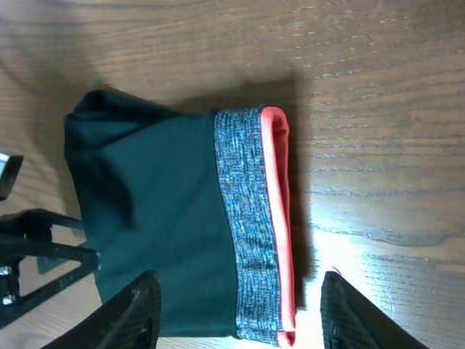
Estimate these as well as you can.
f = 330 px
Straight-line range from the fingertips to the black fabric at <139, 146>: 20.5 cm.
